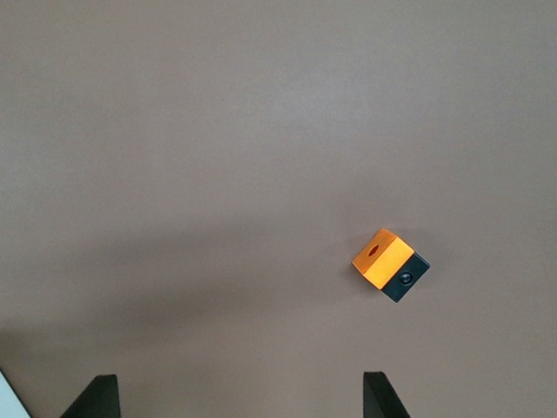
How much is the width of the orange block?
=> 2.8 inches.
